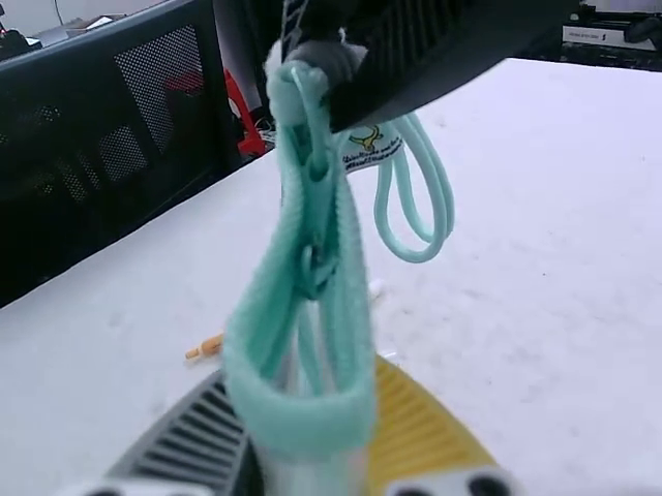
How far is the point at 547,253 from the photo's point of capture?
35.2cm

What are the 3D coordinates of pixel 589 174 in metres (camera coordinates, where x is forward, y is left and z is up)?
(0.413, -0.227, 0.067)

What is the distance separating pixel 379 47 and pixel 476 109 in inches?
18.67

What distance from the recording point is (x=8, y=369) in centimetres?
37.5

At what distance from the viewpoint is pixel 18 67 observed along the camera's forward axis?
44.3 centimetres

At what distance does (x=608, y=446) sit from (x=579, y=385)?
0.037 metres

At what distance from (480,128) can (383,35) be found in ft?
1.428

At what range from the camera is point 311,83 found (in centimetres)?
11.9

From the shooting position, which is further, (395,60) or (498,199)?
(498,199)

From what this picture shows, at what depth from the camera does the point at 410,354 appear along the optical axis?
1.020ft

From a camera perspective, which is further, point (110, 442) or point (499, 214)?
point (499, 214)

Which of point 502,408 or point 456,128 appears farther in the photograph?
point 456,128

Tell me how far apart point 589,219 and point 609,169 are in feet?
0.241

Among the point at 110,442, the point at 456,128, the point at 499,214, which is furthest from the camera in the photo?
the point at 456,128

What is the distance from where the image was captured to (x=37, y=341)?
1.290 ft

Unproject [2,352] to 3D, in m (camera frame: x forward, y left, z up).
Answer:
(0.391, 0.275, -0.086)

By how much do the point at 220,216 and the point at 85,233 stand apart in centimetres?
25.6

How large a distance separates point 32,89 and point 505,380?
1.661ft

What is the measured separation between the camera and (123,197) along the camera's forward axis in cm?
63.8

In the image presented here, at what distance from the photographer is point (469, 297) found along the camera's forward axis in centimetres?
33.7

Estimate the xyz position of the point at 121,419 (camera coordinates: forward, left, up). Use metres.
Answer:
(0.319, 0.142, -0.115)

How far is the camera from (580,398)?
0.267 m

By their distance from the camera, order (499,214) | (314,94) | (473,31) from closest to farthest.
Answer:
(473,31), (314,94), (499,214)
